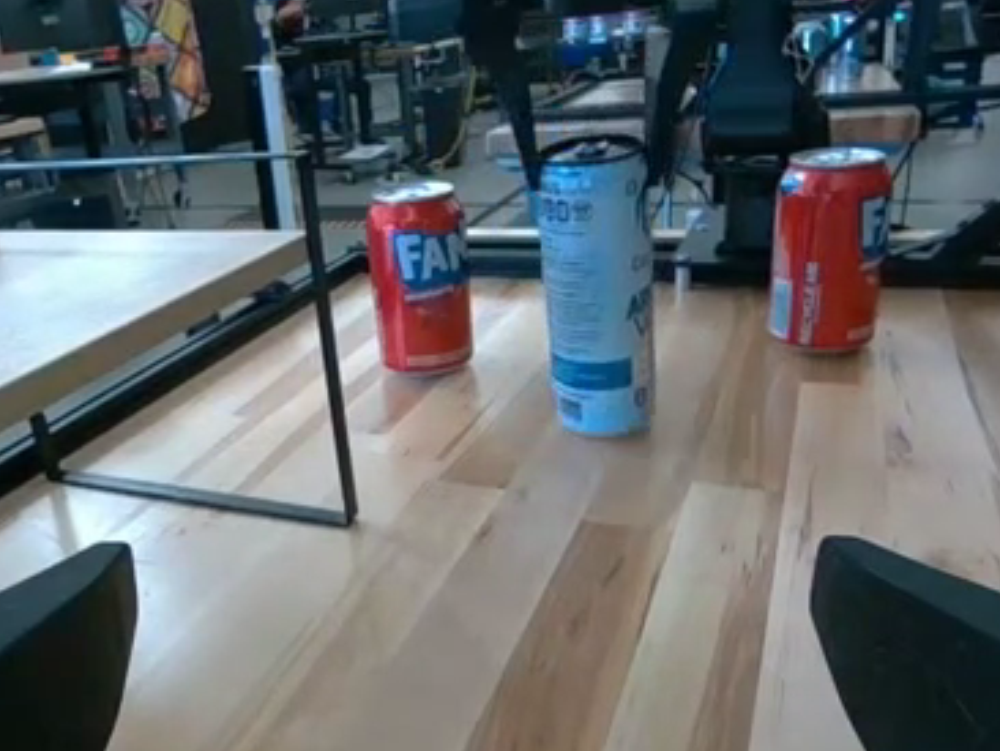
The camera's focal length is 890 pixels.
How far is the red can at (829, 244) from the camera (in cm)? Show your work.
Real size ≈ 12.5 cm
Edge pixels: (822, 351), (837, 150)
Apparent size = √((837 − 822)² + (351 − 150)²) = 202 px
Distance = focal length × real size ÷ apparent size = 890 × 12.5 ÷ 202 = 55.1 cm
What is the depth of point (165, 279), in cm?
33.4
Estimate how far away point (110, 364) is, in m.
0.278
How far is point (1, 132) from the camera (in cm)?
338.7
